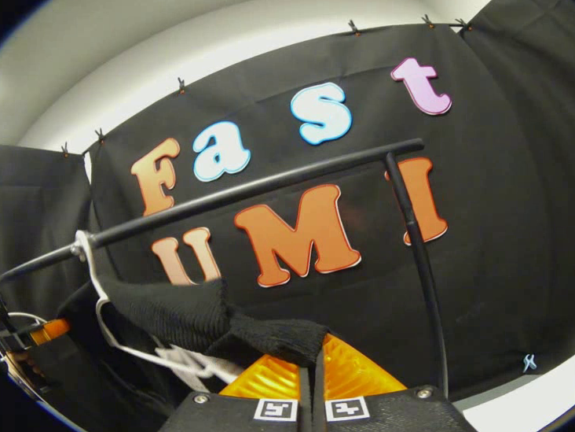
depth at the rail @ [257, 188]:
26.5 centimeters
proximity winner the black upright post @ [422, 270] vs the point at [372, 349]:
The black upright post @ [422, 270]
estimated depth of the point at [130, 232]:
24.6 centimeters
the point at [207, 180] camera distance:
90.1 centimeters
the point at [420, 145] depth estimate:
29.4 centimeters
